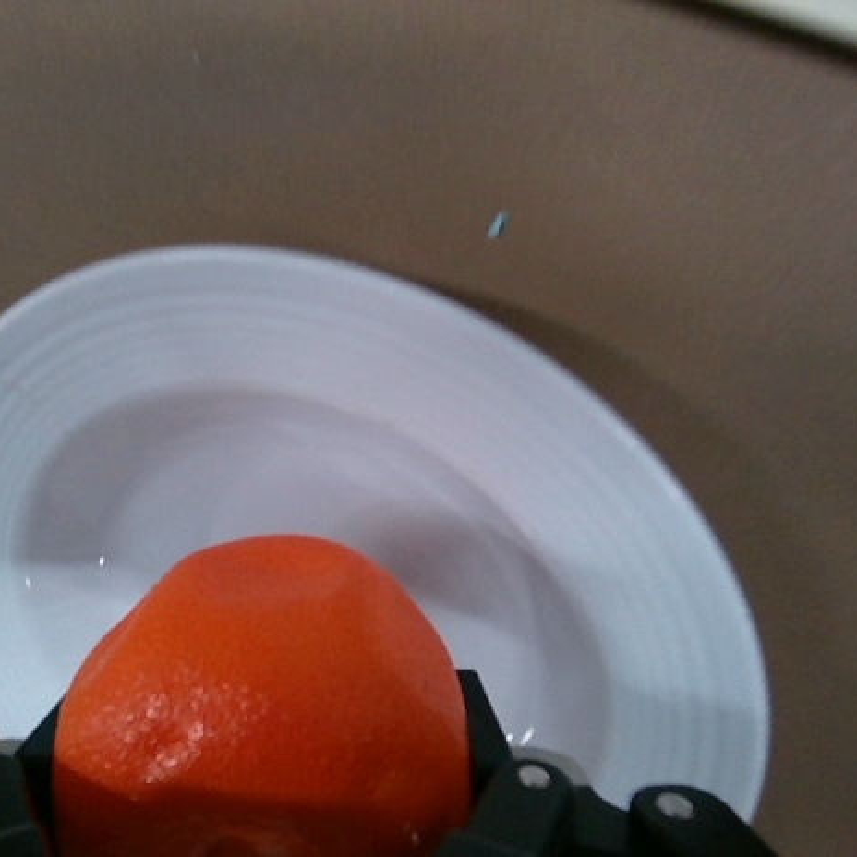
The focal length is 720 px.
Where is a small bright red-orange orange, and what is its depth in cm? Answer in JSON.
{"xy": [265, 712], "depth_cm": 11.0}
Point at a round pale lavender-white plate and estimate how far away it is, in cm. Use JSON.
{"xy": [283, 351], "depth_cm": 15.1}
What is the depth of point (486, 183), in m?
0.14
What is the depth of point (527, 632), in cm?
17.1
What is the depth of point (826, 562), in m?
0.15
